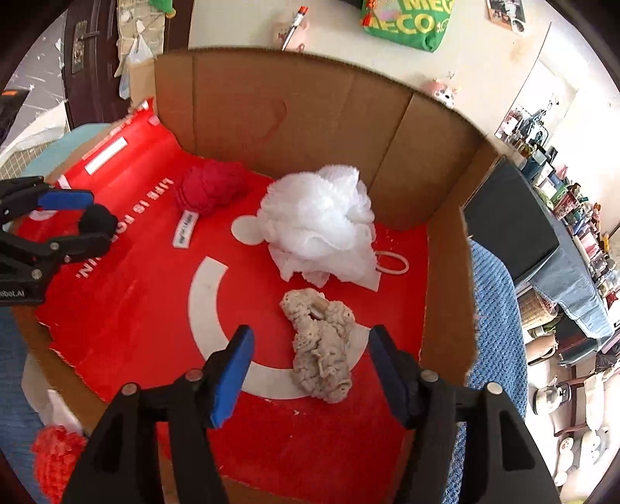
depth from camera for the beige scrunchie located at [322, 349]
approximately 0.130 meters
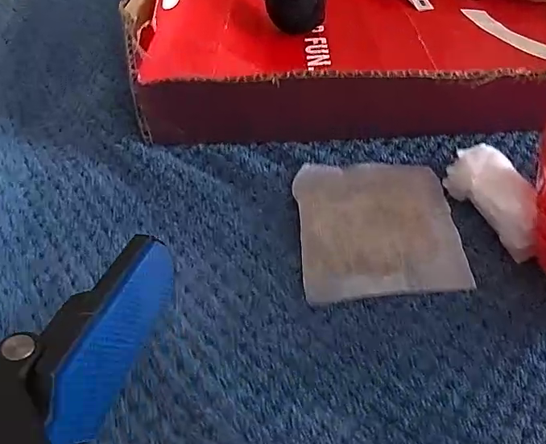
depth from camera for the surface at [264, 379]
approximately 0.143 meters
